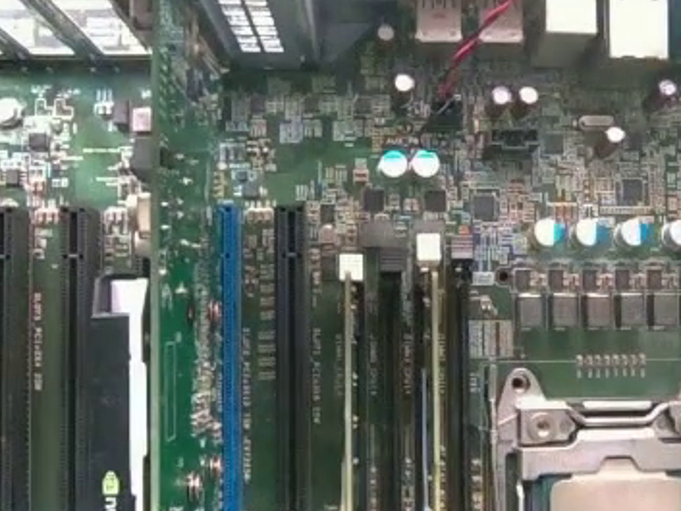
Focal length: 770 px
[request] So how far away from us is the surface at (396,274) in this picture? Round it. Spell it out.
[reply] Twenty-two centimetres.
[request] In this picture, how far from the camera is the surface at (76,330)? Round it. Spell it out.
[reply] Twenty-three centimetres.
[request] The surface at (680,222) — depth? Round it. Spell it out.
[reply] Twenty-two centimetres.
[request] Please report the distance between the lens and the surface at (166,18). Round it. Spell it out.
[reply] Seventeen centimetres.
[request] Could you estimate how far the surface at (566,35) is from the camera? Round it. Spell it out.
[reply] Twenty-one centimetres.
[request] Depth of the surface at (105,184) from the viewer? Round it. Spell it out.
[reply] Twenty-four centimetres.
